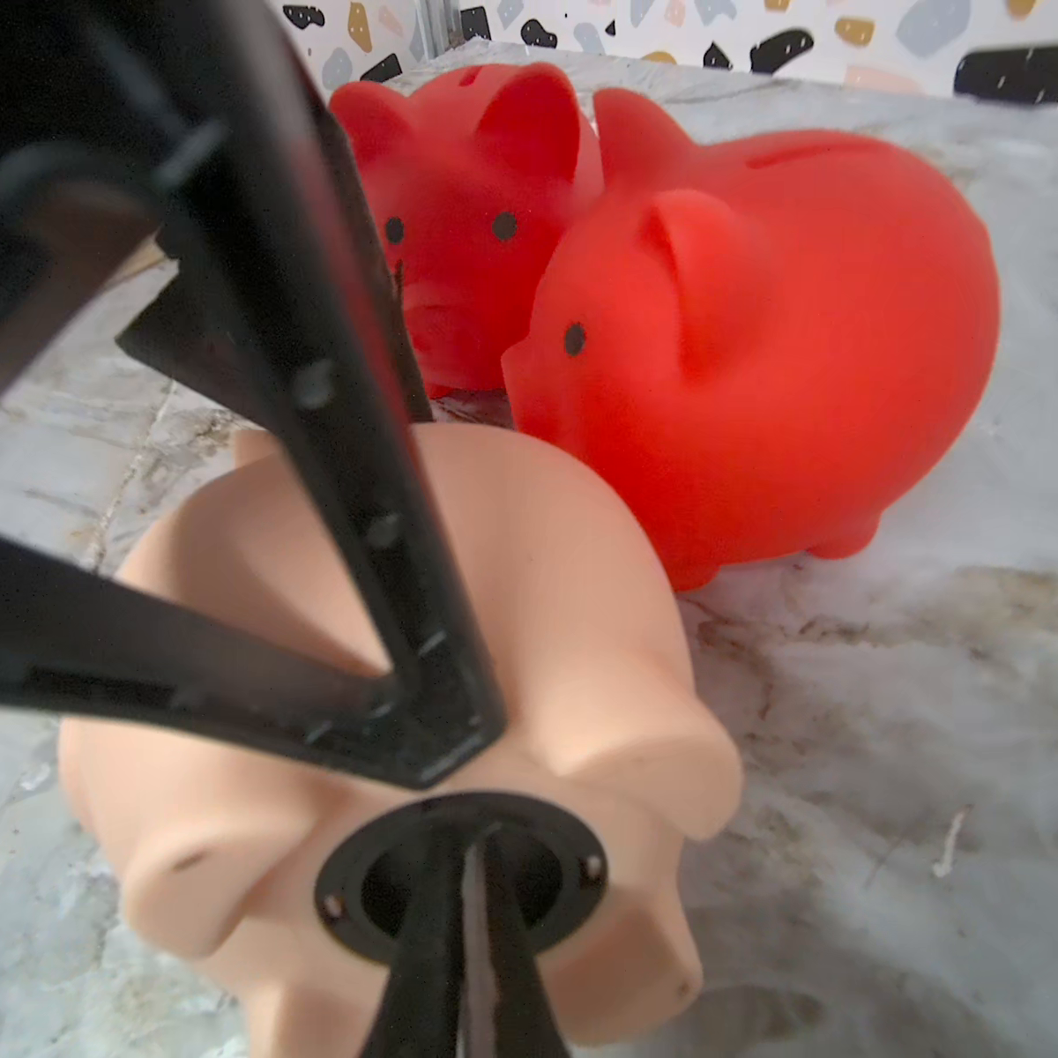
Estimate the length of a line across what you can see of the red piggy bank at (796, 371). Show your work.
Actual size: about 10.3 cm
Endpoints: (541, 281), (961, 430)
Apparent size = sqrt((961 - 541)^2 + (430 - 281)^2) = 446 px
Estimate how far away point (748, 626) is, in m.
0.175
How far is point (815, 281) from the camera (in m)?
0.119
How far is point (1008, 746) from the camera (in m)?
0.146
